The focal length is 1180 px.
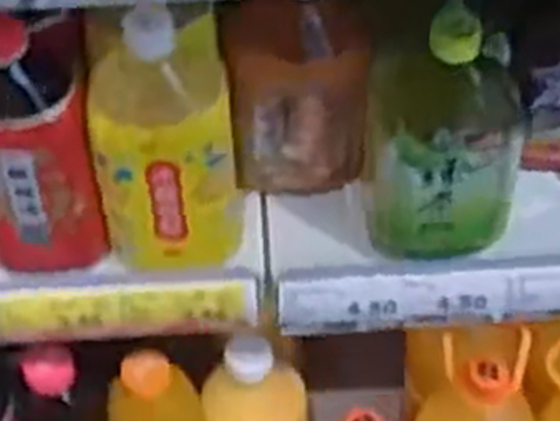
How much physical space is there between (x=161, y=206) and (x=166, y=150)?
0.181 feet

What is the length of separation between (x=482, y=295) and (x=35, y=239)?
1.064 ft

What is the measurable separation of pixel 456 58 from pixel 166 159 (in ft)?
0.629

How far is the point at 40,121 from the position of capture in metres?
0.742

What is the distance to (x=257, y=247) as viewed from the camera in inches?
34.77

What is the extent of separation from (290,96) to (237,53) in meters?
0.047

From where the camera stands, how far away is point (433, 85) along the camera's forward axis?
2.526 ft

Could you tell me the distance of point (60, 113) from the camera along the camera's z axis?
0.739 meters

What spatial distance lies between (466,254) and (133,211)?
9.63 inches

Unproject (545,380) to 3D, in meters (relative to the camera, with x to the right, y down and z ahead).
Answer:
(0.212, 0.135, 0.962)

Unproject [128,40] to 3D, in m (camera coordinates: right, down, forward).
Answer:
(-0.091, -0.102, 0.707)

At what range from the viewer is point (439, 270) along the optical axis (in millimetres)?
866

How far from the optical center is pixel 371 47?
794mm

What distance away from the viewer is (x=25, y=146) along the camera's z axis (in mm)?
754

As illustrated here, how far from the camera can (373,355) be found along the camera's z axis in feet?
4.020

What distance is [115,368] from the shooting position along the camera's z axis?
1047 mm

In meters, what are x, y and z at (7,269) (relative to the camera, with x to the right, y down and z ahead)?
(-0.200, 0.043, 0.867)

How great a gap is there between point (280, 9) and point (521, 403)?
39.4 centimetres
